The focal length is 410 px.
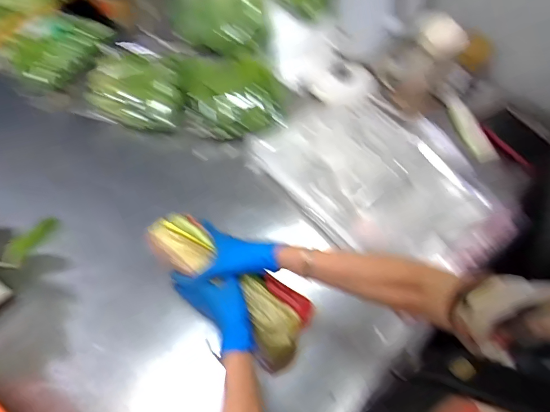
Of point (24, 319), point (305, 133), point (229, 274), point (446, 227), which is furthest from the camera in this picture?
point (305, 133)

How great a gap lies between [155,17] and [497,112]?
871mm

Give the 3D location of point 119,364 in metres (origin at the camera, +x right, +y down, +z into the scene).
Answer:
(-0.251, 0.257, 0.661)

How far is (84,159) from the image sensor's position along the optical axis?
924mm

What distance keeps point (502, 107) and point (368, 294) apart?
653 millimetres

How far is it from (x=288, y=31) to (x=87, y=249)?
64.6 centimetres

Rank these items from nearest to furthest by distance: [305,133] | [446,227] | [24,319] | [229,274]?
[229,274] < [24,319] < [446,227] < [305,133]

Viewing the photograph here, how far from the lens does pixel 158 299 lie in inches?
27.90

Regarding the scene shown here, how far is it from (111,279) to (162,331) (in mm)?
130

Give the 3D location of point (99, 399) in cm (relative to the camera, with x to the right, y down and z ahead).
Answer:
(-27.2, 30.0, 63.4)

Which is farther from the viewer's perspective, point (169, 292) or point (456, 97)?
point (456, 97)

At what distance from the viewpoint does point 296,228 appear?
0.78 m

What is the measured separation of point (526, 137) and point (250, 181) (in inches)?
25.01

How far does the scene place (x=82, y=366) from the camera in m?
0.65

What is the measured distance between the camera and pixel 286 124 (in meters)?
0.87

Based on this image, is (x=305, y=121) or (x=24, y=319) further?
(x=305, y=121)

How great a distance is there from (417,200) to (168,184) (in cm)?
48.7

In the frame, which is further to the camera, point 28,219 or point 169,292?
point 28,219

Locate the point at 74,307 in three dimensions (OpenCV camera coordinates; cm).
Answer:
(-33.9, 17.1, 68.9)

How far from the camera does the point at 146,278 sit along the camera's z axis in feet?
2.36

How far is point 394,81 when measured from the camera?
967mm

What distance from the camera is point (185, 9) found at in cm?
102.4

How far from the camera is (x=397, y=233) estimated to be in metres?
0.75
